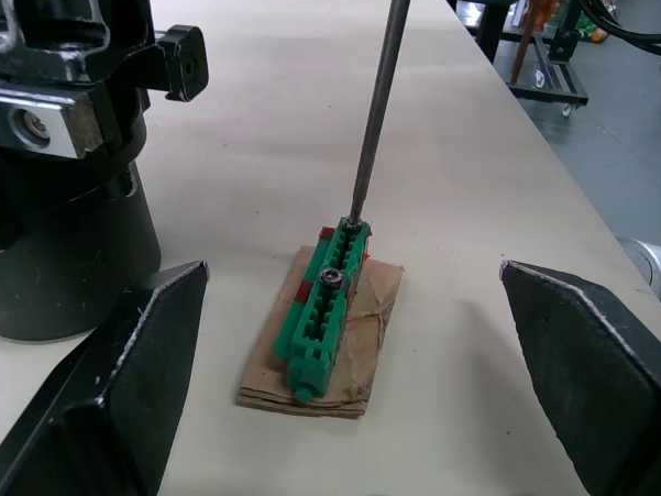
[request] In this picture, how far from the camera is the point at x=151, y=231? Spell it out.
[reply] Twelve centimetres.
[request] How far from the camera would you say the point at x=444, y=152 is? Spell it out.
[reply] Eighteen centimetres.
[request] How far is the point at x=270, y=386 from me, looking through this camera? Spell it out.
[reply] Nine centimetres.
